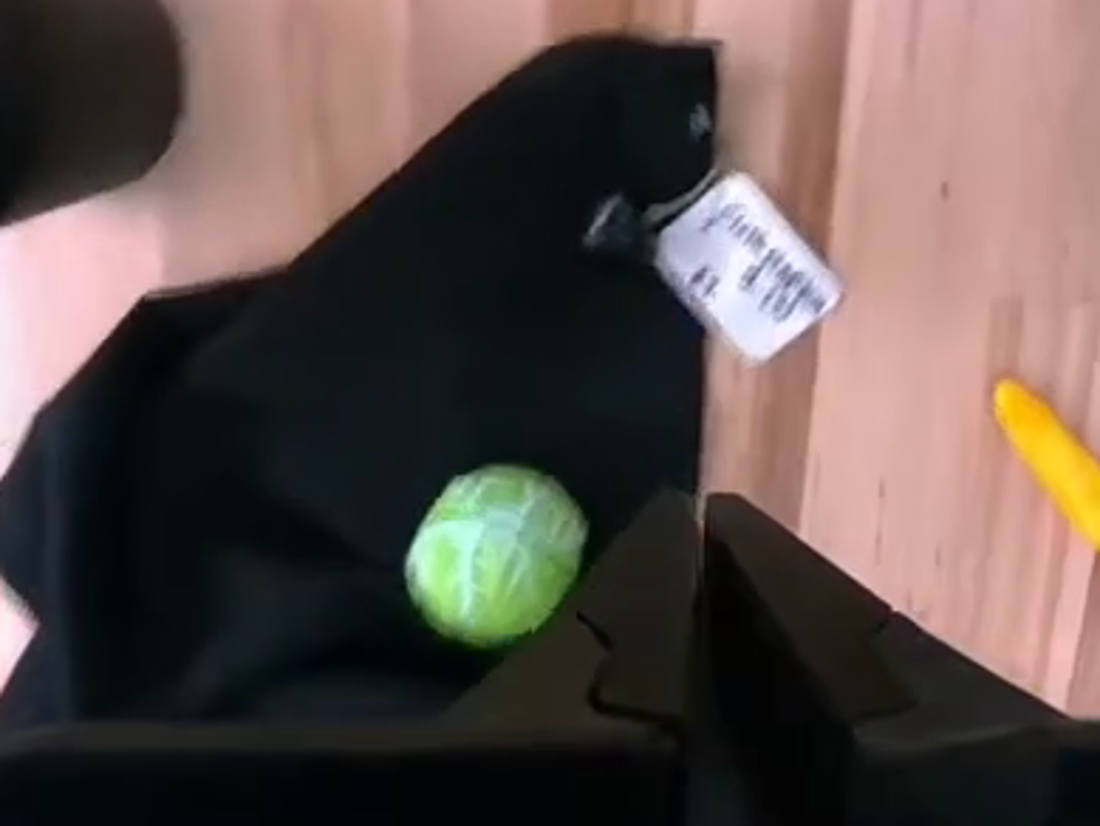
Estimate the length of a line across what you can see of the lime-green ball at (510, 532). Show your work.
Actual size ~ 5.7 cm
Edge pixels: (442, 635), (549, 475)
Size in pixels = sqrt((549 - 442)**2 + (635 - 475)**2) = 192 px
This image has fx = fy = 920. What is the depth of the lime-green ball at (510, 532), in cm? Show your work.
Depth = focal length * actual size / size in pixels = 920 * 5.7 / 192 = 27.3 cm
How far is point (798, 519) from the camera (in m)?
0.291
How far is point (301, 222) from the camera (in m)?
0.301
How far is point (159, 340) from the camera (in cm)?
29.8
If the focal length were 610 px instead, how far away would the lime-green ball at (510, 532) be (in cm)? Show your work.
Depth = focal length * actual size / size in pixels = 610 * 5.7 / 192 = 18.1 cm
